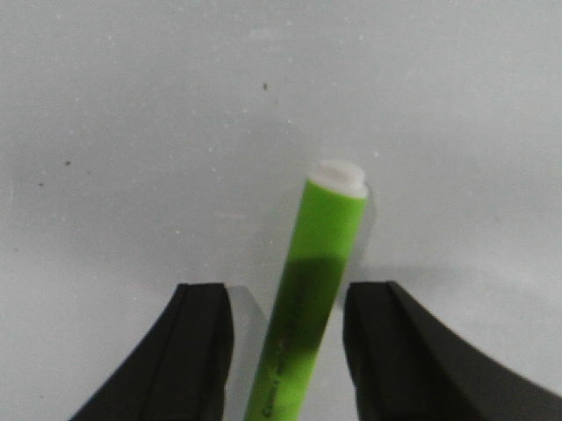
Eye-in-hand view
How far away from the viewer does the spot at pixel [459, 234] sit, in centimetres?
Close to 11.7 cm.

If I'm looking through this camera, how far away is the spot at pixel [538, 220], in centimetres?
That's 11.4 cm.

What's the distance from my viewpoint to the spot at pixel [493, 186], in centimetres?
Approximately 11.2 cm.

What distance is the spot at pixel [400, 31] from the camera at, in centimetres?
Roughly 10.3 cm.

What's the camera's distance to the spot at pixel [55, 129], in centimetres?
11.8 cm from the camera.

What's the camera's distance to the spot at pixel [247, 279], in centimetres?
12.7 cm, roughly.

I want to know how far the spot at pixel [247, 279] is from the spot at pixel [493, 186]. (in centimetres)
Straight line: 7.2 cm.

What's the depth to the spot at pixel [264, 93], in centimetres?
Somewhere near 11.1 cm.

